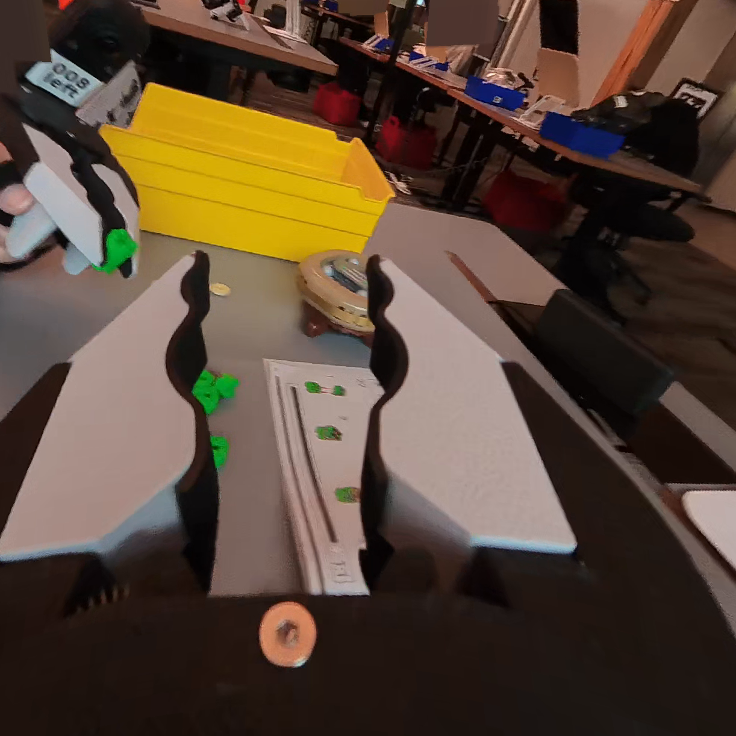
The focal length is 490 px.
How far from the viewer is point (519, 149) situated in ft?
7.827

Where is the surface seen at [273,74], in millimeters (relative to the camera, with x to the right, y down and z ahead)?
(-346, -1080, 1593)

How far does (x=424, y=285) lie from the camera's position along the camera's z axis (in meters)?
0.576

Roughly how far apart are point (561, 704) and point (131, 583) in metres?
0.051

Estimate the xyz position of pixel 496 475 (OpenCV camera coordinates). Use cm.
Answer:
(1.8, 1.4, 7.8)

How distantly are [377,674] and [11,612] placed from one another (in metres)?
0.041

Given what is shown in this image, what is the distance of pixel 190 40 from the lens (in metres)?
1.329

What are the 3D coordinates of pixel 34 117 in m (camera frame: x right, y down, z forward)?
(-0.197, -0.148, 0.241)

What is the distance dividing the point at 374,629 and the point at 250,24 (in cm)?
227.0

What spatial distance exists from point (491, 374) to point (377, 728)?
0.059m

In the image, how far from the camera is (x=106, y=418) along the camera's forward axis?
3.02 inches

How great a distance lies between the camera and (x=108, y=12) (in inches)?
9.43

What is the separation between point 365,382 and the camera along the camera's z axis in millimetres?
397

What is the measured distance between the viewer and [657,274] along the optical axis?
3623 mm

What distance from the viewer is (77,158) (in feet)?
0.889

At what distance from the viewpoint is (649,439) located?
1.578 ft

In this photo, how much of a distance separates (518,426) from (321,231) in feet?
1.428
